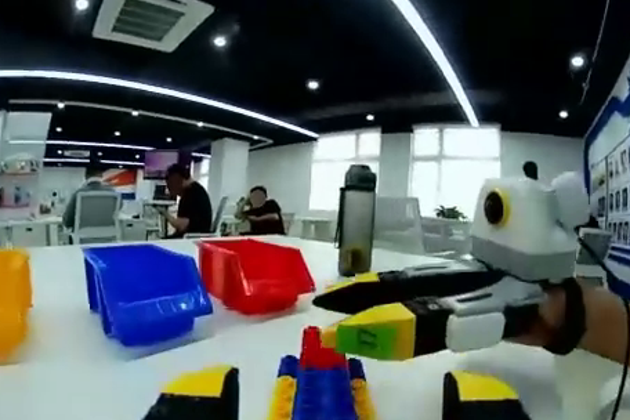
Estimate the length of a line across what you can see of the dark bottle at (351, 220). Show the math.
Actual size ≈ 7.6 cm
Endpoints: (337, 220), (373, 222)
Size in pixels = sqrt((373 - 337)^2 + (222 - 220)^2) = 36 px
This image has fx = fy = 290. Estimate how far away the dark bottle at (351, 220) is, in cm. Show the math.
Depth = focal length * actual size / size in pixels = 290 * 7.6 / 36 = 61.2 cm
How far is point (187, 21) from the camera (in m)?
1.716
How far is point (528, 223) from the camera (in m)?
0.149
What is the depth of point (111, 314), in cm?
19.8
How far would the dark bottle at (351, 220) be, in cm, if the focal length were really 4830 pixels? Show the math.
Depth = focal length * actual size / size in pixels = 4830 * 7.6 / 36 = 1019.7 cm
